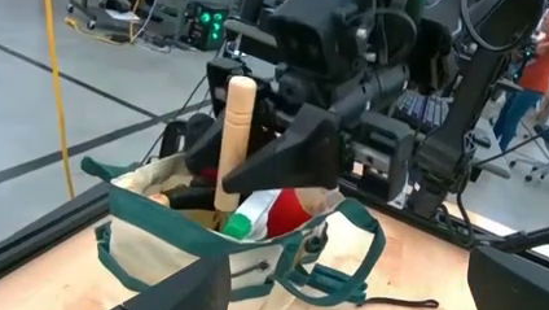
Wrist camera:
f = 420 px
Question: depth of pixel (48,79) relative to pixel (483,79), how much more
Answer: Around 2.37 metres, I think.

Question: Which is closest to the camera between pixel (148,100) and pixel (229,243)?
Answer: Pixel (229,243) is in front.

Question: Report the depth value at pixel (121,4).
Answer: 4.64 metres.

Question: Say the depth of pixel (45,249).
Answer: About 0.41 metres.

